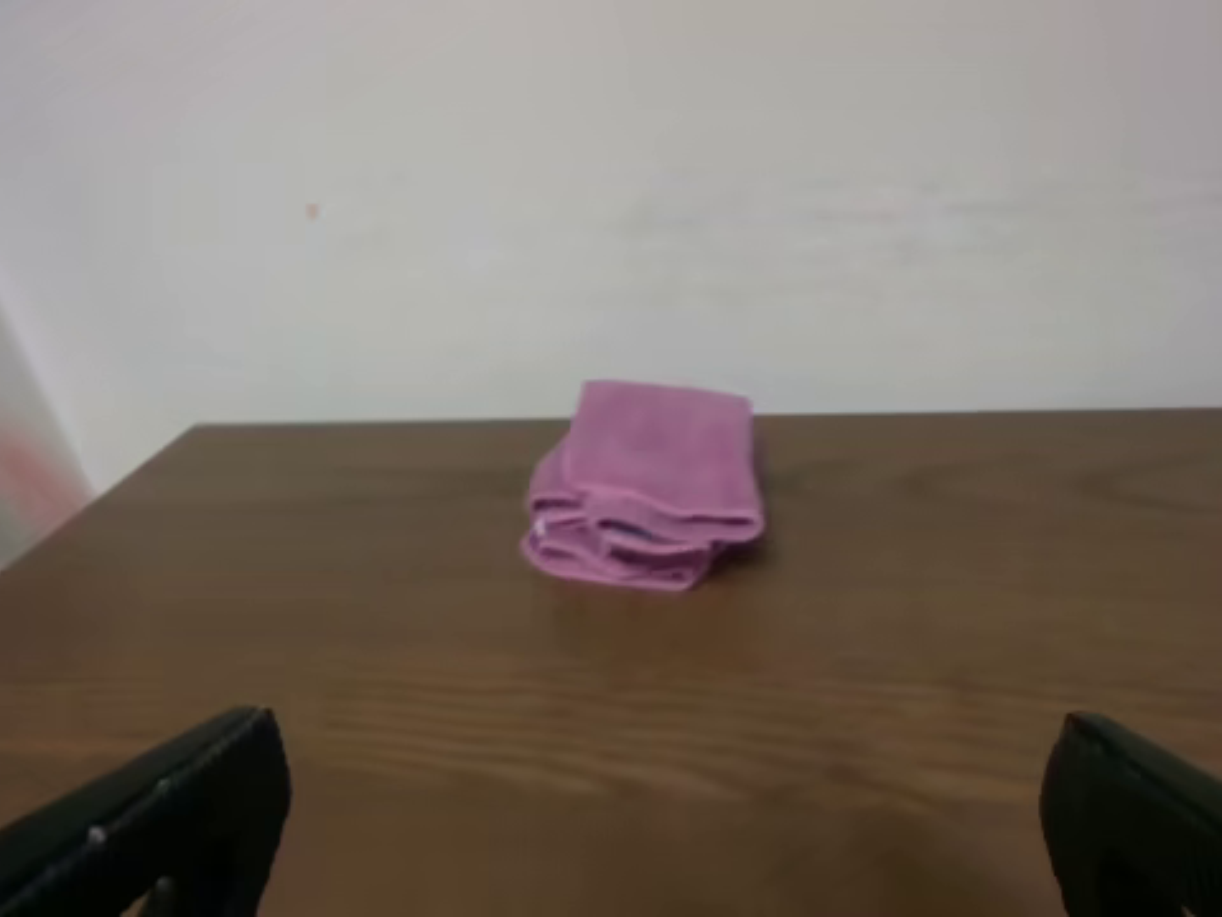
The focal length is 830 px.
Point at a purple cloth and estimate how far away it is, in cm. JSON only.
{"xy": [642, 492], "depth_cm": 44.4}
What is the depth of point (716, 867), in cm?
32.3
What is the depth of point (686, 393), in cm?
55.0
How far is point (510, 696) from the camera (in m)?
0.413
